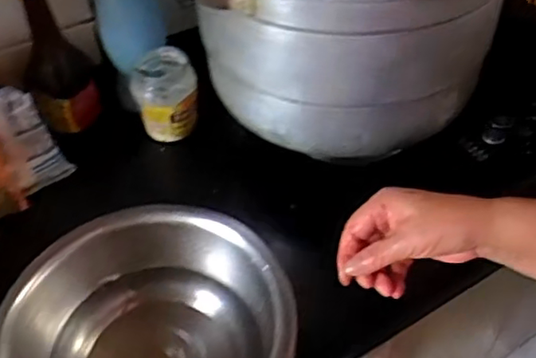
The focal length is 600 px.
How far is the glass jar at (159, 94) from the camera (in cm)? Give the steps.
Endpoints: (165, 45), (165, 143)
Physical size: about 14.6 cm
Size in the image = 143 - 45 = 98 px
Distance from the camera = focal length * physical size / size in the image = 600 * 14.6 / 98 = 89.4 cm
